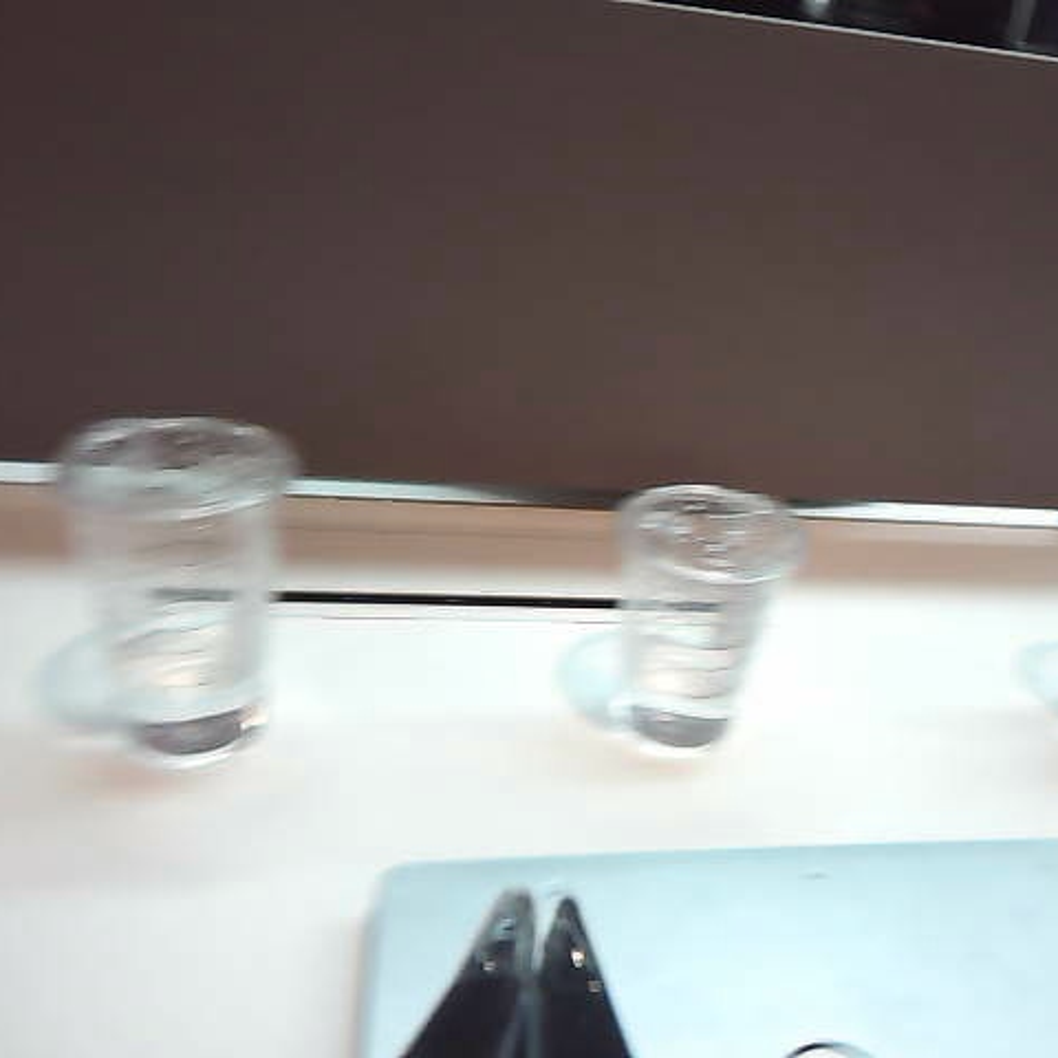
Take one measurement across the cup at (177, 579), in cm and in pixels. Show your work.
Physical span ≈ 16.3 cm
Edges: (177, 419), (177, 763)
Span in the image = 763 - 419 = 344 px
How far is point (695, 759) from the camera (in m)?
0.531
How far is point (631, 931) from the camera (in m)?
0.406
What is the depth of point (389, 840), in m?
0.457
